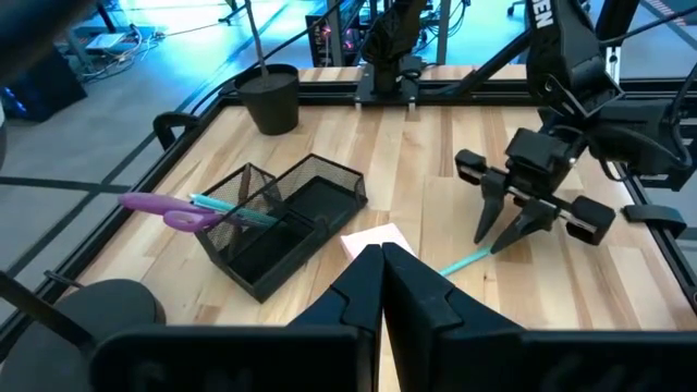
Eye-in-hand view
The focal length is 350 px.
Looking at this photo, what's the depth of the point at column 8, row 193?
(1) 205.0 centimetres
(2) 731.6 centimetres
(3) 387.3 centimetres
1

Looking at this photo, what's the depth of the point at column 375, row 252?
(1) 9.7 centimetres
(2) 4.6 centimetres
1

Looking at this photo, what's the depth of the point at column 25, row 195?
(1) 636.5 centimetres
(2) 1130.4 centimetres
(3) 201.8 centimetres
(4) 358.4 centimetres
3

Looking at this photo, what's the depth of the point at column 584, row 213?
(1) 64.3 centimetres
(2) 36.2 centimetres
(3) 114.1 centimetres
2

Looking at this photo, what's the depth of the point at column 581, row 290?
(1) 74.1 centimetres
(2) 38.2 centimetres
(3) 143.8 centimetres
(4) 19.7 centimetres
2

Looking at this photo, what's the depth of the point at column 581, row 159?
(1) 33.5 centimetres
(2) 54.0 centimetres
2

